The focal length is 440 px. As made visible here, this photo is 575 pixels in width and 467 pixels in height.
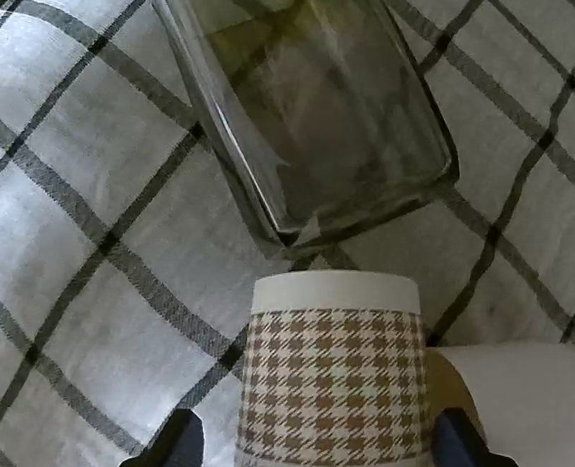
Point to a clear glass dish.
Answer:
(302, 97)

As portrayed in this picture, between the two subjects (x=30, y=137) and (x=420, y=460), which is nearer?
(x=420, y=460)

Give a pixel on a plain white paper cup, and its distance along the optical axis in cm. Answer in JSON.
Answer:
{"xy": [531, 418], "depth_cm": 9.9}

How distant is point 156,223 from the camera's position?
15.3cm

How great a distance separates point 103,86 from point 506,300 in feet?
0.597

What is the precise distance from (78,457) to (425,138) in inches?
6.56

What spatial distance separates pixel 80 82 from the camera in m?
0.156

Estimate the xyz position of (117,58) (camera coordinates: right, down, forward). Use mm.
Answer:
(-68, -72, 158)

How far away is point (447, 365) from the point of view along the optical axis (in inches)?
4.50

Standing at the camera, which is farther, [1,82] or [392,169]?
[1,82]

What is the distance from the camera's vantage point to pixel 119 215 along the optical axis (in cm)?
15.2

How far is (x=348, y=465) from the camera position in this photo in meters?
0.092

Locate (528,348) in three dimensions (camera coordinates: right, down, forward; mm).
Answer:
(78, 35, 123)

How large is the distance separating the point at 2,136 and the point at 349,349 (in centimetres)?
15.9

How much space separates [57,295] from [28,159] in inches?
2.19

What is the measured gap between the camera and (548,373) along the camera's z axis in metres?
0.110

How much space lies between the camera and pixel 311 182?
0.356 feet

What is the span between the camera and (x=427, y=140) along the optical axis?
0.110m

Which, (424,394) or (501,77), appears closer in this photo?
(424,394)
